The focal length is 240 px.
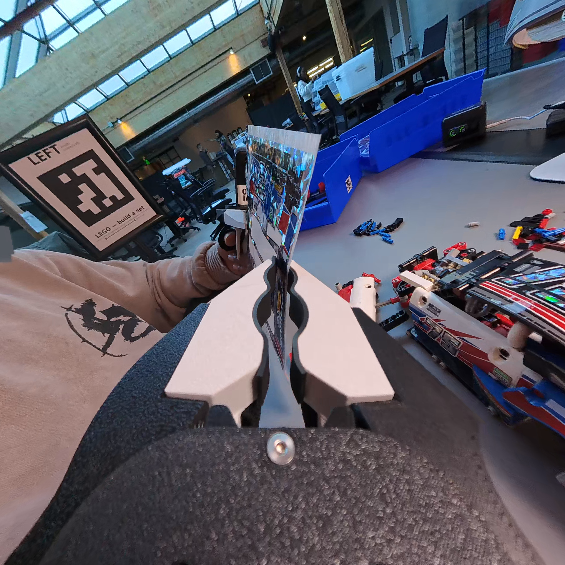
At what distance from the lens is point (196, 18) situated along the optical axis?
4.014m

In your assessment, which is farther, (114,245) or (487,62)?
(487,62)

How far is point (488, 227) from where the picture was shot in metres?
0.292

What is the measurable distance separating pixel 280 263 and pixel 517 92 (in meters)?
4.328

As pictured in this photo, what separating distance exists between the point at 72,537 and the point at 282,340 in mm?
118

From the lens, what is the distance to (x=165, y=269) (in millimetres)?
477

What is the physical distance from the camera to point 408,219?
385 millimetres

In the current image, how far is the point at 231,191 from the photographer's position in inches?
194.88

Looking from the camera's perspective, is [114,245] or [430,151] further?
[114,245]

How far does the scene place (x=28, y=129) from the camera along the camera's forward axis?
421.2 cm

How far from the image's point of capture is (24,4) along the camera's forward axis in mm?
3814

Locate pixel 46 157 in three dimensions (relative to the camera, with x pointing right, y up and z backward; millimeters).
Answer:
(-599, 317, -602)

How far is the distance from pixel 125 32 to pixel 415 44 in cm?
521.1

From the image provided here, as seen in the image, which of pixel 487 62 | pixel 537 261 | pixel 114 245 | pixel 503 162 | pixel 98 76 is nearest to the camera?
pixel 537 261

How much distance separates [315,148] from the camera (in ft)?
0.315

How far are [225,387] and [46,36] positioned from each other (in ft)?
24.953

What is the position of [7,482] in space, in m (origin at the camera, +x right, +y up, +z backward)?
(-0.208, -0.151, -0.179)
